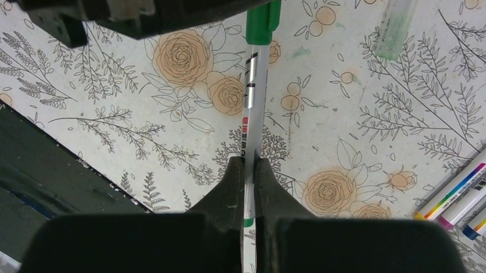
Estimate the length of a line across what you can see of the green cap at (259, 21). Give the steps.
Physical size ≈ 1.3 cm
Opposite edges: (247, 21), (279, 21)
Size in the image = 279 - 247 = 32 px
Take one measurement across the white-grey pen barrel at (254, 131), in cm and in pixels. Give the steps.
Physical size ≈ 1.0 cm
Opposite edges: (241, 130), (262, 132)
Size in the image = √((262 - 241)² + (132 - 130)²) = 21 px
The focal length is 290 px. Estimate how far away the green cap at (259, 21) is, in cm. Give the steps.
Depth = focal length × physical size / size in the image = 290 × 1.3 / 32 = 11.8 cm
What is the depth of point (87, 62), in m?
0.199
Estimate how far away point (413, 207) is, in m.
0.222
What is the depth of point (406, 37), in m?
0.186
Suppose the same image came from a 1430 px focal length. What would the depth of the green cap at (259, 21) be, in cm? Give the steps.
Depth = focal length × physical size / size in the image = 1430 × 1.3 / 32 = 58.1 cm
